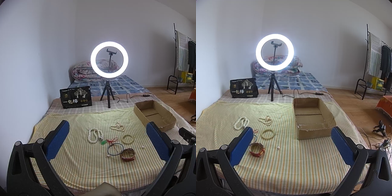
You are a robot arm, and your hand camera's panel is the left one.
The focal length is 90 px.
[request] Would you mind estimating how wide the black bag located at (76, 97) is, in mm? Answer in a sentence.
[reply] Measured across, the black bag located at (76, 97) comes to 149mm.
[request] Of the two, the striped cloth located at (79, 169) and the brown leather watch located at (127, 154), which is closest to the camera? Answer in a sentence.
[reply] Checking the striped cloth located at (79, 169) against the brown leather watch located at (127, 154), the one with less depth is the striped cloth.
[request] How much distance lies between the black bag located at (76, 97) and the brown leather watch located at (127, 154), point to point, in mm? Answer in a sentence.
[reply] The Euclidean distance from the black bag located at (76, 97) to the brown leather watch located at (127, 154) measures 513mm.
[request] Determine the distance from the striped cloth located at (79, 169) to the green charm located at (103, 142). In mm, please. Answer in a sentence.
[reply] Taking depth into account, the striped cloth located at (79, 169) and the green charm located at (103, 142) are 165mm apart.
[request] What's the camera depth reading for the green charm located at (103, 142), in mm? Answer in a sentence.
[reply] Looking through the camera, the green charm located at (103, 142) is about 377mm away.
